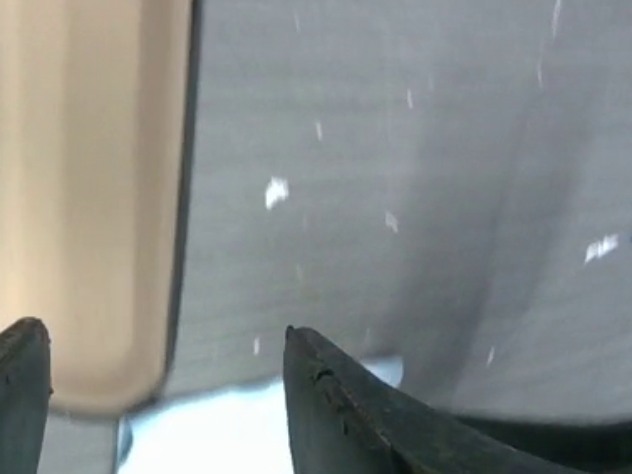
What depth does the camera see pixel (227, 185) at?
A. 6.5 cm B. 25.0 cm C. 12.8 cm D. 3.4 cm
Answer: B
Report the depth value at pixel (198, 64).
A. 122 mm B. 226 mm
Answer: B
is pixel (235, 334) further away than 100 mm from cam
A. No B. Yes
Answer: B
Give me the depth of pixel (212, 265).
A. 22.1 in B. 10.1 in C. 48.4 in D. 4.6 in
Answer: B
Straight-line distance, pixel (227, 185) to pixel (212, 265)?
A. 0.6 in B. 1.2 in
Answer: B
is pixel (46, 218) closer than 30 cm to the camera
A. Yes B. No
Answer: A
